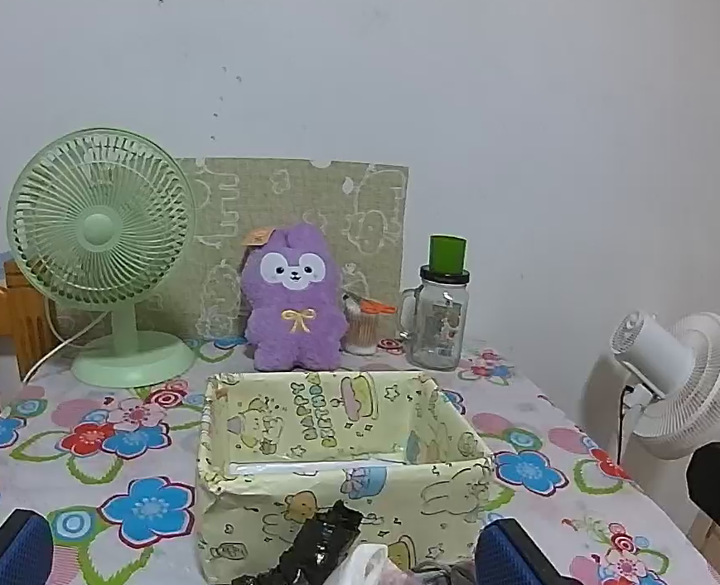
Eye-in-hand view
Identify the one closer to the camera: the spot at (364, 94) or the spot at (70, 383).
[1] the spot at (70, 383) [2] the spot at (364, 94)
1
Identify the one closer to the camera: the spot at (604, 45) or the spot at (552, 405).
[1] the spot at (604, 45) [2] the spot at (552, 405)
2
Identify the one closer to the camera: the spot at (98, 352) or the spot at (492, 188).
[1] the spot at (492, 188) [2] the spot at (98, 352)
2
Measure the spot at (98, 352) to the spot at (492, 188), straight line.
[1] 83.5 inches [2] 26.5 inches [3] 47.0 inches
2
